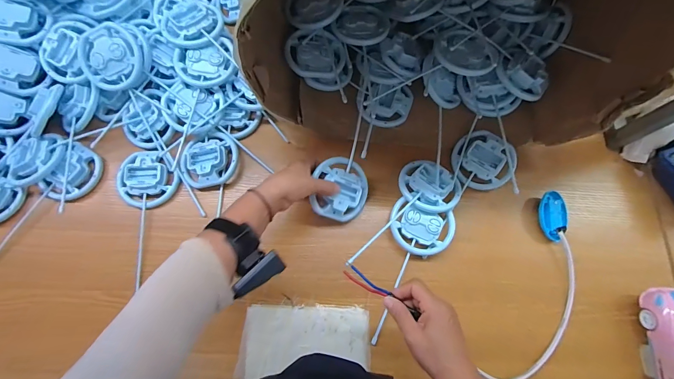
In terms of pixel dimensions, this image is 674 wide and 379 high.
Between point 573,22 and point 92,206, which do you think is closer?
point 573,22

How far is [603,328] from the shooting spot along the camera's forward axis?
51.8cm

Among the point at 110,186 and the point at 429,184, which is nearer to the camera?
the point at 429,184

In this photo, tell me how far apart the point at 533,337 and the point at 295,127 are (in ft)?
1.669

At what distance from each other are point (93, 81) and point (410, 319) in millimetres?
645

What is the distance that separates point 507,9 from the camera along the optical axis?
57.2cm

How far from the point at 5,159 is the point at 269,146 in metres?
0.464

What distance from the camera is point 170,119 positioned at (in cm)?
59.5

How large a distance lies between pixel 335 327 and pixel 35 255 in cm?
53.2

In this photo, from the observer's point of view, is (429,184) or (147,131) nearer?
(429,184)

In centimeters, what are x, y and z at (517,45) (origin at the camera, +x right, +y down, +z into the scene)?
(31.1, -24.9, 57.4)

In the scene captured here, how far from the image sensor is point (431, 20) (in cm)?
59.7

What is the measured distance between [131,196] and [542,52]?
30.40 inches

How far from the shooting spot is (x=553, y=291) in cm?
53.7

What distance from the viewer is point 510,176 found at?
1.823ft

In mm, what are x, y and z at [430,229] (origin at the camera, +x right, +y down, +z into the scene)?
(153, 66, 542)

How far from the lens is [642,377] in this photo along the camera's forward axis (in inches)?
19.37

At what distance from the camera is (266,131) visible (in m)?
0.638

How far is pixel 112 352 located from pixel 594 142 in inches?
30.40

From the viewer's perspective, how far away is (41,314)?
565mm

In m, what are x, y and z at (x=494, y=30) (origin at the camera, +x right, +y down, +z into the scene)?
(0.283, -0.286, 0.597)
